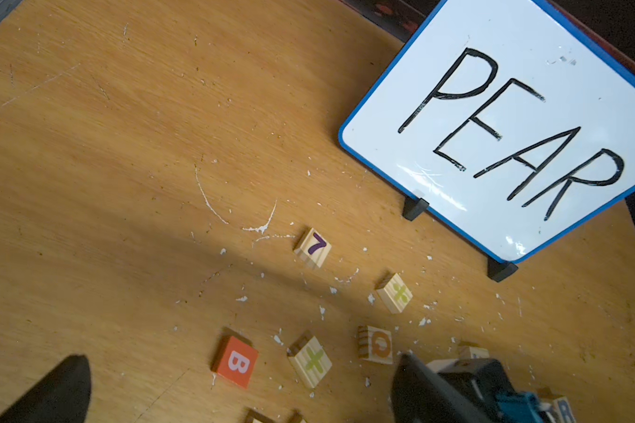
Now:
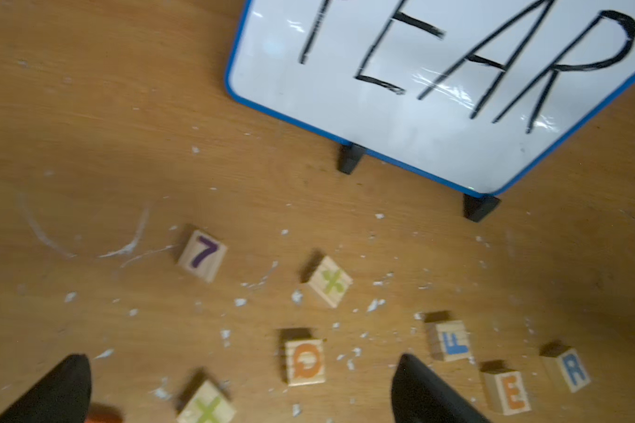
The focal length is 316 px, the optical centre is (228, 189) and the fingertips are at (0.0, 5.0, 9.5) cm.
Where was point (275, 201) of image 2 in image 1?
[359, 225]
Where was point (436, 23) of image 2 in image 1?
[497, 129]
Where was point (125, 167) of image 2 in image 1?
[263, 171]
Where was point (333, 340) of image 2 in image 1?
[395, 339]
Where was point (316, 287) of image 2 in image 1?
[388, 293]
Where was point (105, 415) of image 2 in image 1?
[245, 340]
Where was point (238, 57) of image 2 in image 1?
[354, 118]
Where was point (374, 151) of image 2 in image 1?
[432, 207]
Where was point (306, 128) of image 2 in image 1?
[386, 179]
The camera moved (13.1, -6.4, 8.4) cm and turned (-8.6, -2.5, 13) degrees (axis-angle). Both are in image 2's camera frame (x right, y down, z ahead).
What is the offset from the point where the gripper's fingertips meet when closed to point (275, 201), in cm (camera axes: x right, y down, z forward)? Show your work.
In image 1: (359, 225)
Lens distortion: small
With the camera's turn undone = (359, 225) rotated by (8.6, 2.5, -13) degrees = (375, 145)
Disparity in x = 375 − 275 = 100 px
Pixels from centre = 375 − 228 = 147 px
Depth = (focal length × move right − pixels from centre × move ahead) / disparity = (316 × 13.1 − 147 × 8.4) / 100 = (4139.6 − 1234.8) / 100 = 2904.8 / 100 = 29.0 cm
Right of the camera = (x − centre x) × depth / focal length = (275 − 228) × 29.0 / 316 = 4.3 cm
Down from the camera = (y − centre y) × depth / focal length = (201 − 189) × 29.0 / 316 = 1.1 cm
From the fingertips = (right, down, depth) − fingertips = (4.3, 1.1, 29.0) − (0.0, 5.0, 9.5) = (4.3, -3.9, 19.5) cm
Between the fingers? no
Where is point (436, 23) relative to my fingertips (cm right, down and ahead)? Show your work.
In image 1: (497, 129)
Lens distortion: small
With the camera's turn undone = (497, 129) rotated by (8.6, 2.5, -13) degrees = (510, 7)
Disparity in x = 510 − 436 = 74 px
Pixels from centre = 510 − 228 = 282 px
Depth = (focal length × move right − pixels from centre × move ahead) / disparity = (316 × 13.1 − 282 × 8.4) / 74 = (4139.6 − 2368.8) / 74 = 1770.8 / 74 = 23.9 cm
Right of the camera ≈ 15.7 cm
Down from the camera ≈ -11.8 cm
From the fingertips = (right, down, depth) − fingertips = (15.7, -11.8, 23.9) − (0.0, 5.0, 9.5) = (15.7, -16.8, 14.4) cm
Between the fingers? no
